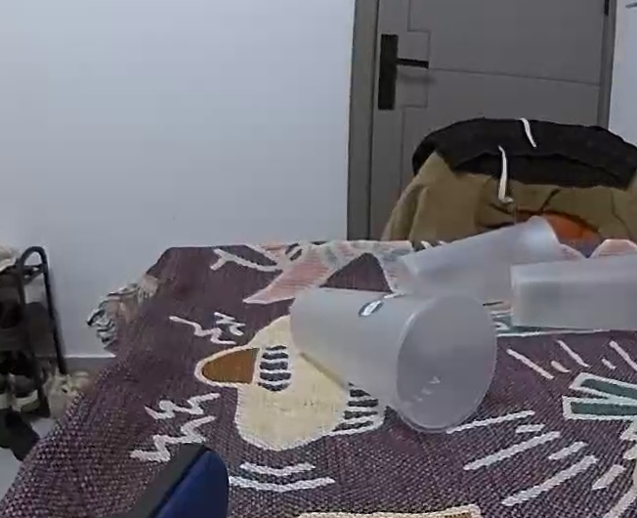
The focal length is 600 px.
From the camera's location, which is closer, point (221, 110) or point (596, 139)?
point (596, 139)

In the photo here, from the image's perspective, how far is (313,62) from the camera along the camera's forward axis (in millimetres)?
1767

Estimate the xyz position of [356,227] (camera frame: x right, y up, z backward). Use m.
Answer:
(0.118, 0.099, -1.903)

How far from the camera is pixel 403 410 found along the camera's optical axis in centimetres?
33.6

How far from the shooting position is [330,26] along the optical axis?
1.739 meters

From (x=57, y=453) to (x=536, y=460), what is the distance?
10.29 inches

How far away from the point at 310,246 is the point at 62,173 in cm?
145.1

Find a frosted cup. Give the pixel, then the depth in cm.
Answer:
[397,356], 33.0 cm

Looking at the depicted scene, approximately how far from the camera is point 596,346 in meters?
0.461

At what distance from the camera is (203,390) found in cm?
41.3

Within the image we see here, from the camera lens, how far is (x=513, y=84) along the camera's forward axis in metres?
1.811

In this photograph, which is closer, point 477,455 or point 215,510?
point 215,510

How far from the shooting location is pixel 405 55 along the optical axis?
177.1 cm

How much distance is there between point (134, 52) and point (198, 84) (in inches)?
9.30

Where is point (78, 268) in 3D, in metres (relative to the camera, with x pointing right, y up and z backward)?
(-0.803, -0.026, -1.886)

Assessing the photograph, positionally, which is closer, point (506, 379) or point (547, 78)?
point (506, 379)

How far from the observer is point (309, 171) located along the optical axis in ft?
6.080

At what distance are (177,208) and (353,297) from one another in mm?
1535
